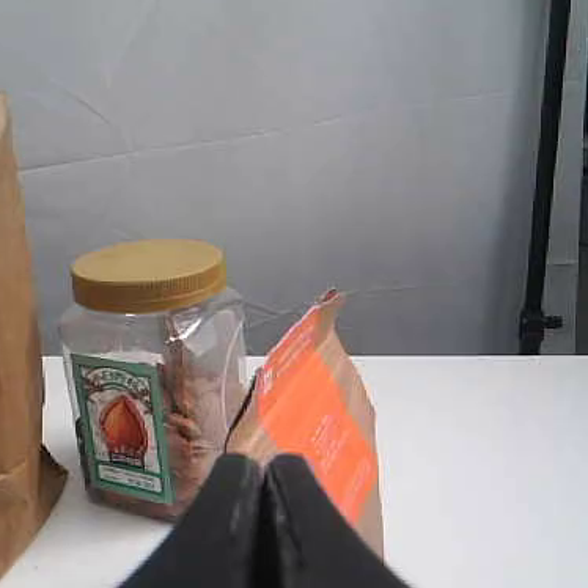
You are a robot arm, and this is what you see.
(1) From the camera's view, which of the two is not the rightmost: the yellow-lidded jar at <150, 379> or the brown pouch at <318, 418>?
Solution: The yellow-lidded jar.
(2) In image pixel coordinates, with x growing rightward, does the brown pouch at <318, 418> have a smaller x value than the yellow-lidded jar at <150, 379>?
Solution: No.
